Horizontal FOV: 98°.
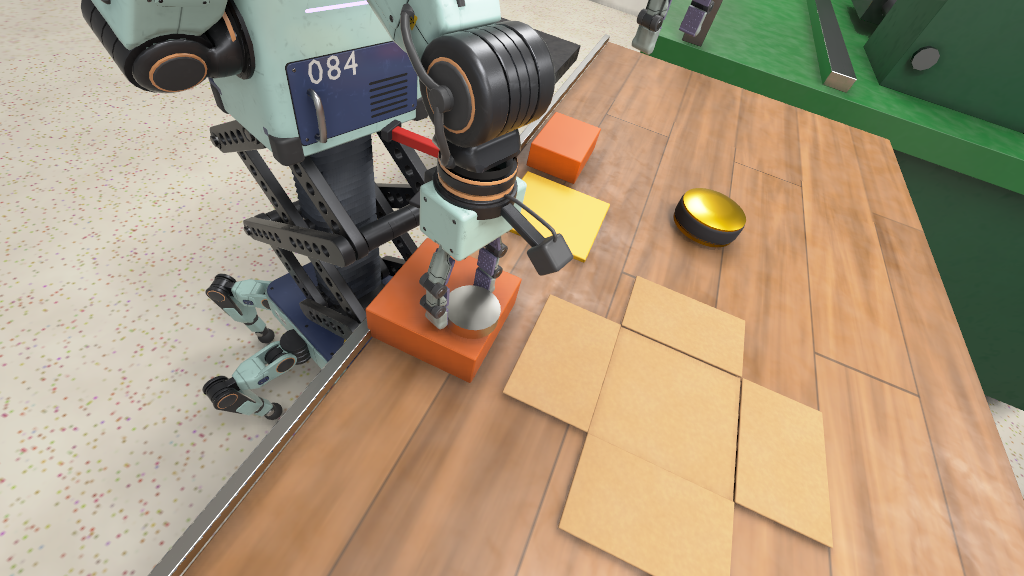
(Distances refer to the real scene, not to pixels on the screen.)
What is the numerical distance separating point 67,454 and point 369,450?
121.7 centimetres

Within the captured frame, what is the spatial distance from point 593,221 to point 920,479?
506 millimetres

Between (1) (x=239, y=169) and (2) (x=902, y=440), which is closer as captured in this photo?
(2) (x=902, y=440)

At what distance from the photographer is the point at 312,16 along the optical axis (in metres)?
0.576

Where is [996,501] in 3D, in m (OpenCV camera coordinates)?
(0.555, 0.244, 0.514)

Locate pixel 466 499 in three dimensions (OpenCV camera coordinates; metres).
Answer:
(-0.042, 0.196, 0.417)

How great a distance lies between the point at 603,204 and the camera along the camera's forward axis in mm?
735

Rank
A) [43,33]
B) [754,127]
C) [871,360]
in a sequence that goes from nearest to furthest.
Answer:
[871,360]
[754,127]
[43,33]

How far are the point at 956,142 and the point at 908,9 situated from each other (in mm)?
505

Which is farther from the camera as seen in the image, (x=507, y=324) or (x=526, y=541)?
(x=507, y=324)

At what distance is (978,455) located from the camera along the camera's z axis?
0.552 m

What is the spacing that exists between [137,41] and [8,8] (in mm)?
3186

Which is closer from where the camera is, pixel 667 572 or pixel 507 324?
pixel 667 572

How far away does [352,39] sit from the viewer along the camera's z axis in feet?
2.083

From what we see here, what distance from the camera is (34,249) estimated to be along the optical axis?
1473mm

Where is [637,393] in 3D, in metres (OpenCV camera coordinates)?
(0.145, 0.122, 0.519)

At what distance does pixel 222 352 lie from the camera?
135.9 cm

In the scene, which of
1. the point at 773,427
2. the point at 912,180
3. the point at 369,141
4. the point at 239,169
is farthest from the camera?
the point at 239,169

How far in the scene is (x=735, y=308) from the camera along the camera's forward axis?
64.3cm

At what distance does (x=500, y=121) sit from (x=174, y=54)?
1.510 ft

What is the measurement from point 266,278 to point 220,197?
19.03 inches

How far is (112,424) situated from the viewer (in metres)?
1.179

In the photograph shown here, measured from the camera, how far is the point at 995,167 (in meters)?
1.213
